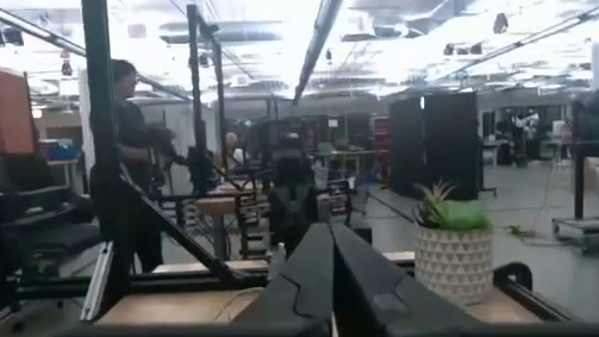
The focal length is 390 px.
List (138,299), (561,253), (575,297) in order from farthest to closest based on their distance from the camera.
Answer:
(561,253)
(575,297)
(138,299)

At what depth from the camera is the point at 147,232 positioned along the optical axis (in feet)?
2.644

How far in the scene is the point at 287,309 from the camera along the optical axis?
2.36 inches

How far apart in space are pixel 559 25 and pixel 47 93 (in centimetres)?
646.8

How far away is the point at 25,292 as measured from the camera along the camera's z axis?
0.752 m

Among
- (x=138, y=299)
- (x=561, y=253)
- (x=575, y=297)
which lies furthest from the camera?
(x=561, y=253)

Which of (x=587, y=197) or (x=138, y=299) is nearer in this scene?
(x=138, y=299)

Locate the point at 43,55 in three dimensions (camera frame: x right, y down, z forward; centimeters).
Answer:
(-293.4, -129.3, 440.1)

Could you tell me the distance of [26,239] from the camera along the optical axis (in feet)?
2.554

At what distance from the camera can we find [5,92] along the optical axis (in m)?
2.739

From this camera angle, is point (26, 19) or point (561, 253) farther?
point (26, 19)

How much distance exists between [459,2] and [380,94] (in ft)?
4.815

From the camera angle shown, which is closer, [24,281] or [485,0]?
[24,281]

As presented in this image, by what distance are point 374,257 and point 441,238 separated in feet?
1.982

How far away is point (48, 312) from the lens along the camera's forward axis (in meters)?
2.637

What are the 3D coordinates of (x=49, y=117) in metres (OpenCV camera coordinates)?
(-3.041, -0.620, 4.653)

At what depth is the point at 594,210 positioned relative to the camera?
159.47 inches

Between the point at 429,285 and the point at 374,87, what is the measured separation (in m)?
4.980

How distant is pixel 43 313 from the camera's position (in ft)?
8.590

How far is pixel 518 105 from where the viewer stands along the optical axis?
5.230 meters

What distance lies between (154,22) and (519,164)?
5.098m

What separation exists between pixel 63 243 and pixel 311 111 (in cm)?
360.1

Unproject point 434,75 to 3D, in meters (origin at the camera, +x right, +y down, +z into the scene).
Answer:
(1.862, -1.282, 5.345)
